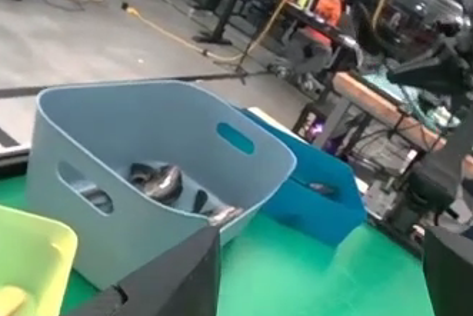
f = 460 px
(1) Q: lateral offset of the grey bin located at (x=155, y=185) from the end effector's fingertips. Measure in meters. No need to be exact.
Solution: left by 0.16 meters
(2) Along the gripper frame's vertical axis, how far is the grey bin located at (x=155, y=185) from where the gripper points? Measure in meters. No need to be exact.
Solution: down by 0.14 meters
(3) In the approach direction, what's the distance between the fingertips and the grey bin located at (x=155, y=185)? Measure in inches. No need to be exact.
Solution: about 16 inches
